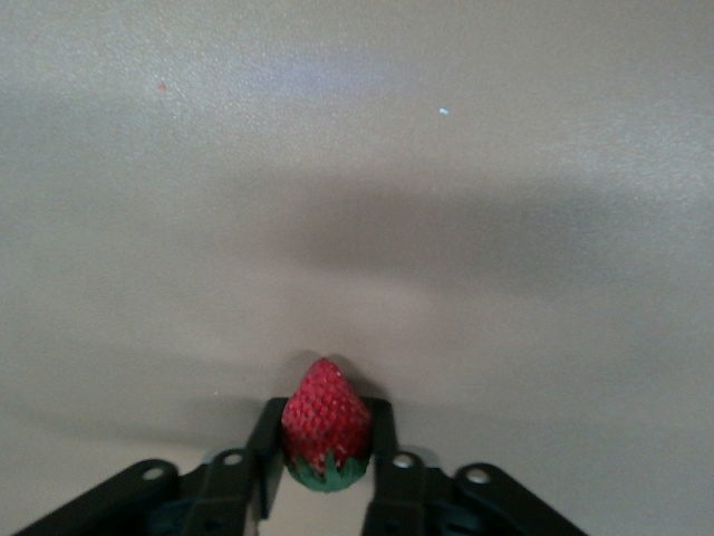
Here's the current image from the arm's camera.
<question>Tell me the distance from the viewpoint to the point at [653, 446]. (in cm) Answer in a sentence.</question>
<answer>In camera coordinates, the point at [653, 446] has a depth of 15.9 cm.</answer>
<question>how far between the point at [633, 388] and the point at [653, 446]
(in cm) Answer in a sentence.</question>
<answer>The real-world distance between the point at [633, 388] and the point at [653, 446] is approximately 2.7 cm.</answer>
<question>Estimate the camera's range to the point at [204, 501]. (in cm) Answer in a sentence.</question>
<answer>The point at [204, 501] has a depth from the camera of 9.6 cm.</answer>
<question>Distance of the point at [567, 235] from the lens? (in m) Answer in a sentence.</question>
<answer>The estimated depth of the point at [567, 235] from the camera is 0.139 m.</answer>
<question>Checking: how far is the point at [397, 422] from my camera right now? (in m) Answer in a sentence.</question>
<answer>The point at [397, 422] lies at roughly 0.157 m from the camera.</answer>
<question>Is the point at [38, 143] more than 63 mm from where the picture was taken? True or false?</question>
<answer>True.</answer>
